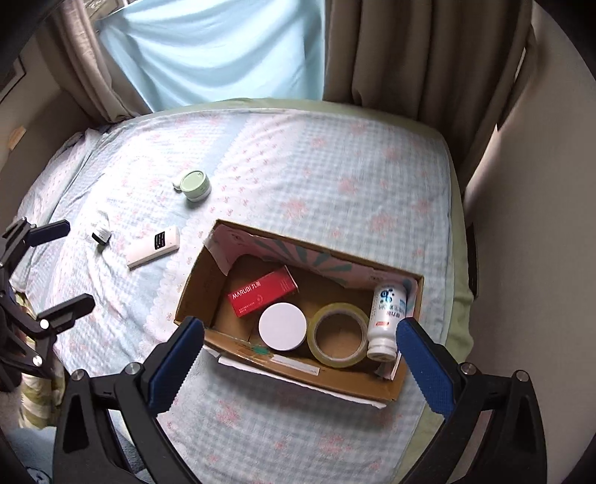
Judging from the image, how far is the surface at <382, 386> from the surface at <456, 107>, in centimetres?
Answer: 75.1 cm
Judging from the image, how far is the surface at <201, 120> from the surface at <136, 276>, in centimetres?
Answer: 53.4 cm
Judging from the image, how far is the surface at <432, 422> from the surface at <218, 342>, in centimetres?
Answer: 36.7 cm
